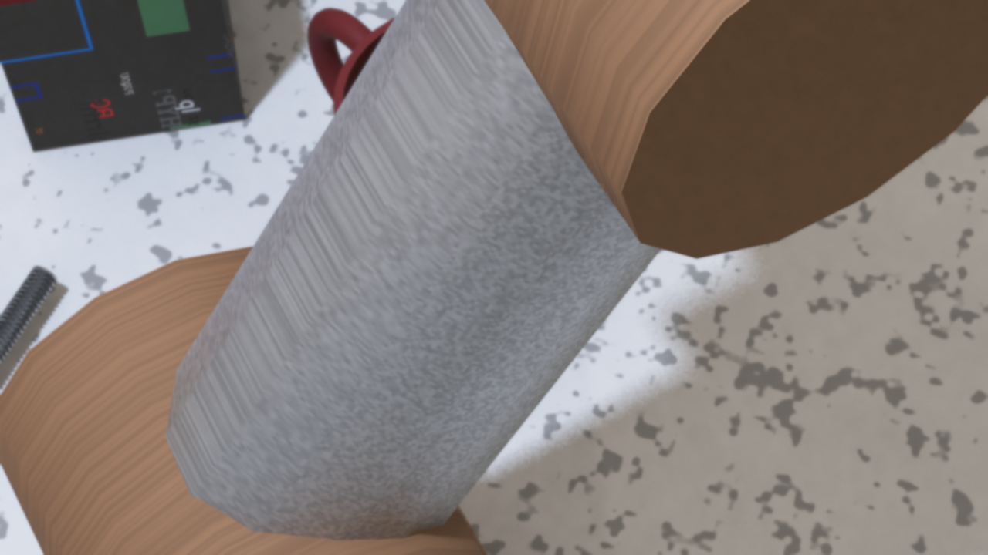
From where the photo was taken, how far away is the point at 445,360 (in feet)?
1.44

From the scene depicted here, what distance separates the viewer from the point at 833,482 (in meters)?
0.69

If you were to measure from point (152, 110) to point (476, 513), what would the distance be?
193 millimetres

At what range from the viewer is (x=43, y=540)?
20.48 inches

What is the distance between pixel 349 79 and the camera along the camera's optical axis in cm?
67.4

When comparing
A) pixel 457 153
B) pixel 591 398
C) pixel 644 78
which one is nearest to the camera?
pixel 644 78

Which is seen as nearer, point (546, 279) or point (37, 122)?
point (546, 279)

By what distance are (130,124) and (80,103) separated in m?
0.02

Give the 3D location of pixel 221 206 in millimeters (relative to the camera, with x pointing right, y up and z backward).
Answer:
(-98, 25, -746)

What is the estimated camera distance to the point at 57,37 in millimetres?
705

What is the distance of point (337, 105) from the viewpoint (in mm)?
666

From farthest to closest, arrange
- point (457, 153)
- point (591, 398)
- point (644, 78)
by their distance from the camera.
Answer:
point (591, 398)
point (457, 153)
point (644, 78)

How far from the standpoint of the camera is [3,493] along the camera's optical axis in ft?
2.26

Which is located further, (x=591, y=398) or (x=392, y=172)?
(x=591, y=398)

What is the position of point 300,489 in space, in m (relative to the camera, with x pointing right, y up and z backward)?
(-0.043, -0.047, -0.466)

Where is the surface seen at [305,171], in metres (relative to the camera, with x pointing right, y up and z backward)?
(-0.041, 0.023, -0.454)

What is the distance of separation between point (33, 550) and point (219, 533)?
223 mm

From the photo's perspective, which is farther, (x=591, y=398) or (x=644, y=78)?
(x=591, y=398)

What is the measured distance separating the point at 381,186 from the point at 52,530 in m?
0.14

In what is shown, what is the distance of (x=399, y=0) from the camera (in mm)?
793

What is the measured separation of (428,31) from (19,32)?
325mm

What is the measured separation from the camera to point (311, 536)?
18.69 inches

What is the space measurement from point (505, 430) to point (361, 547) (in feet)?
0.14
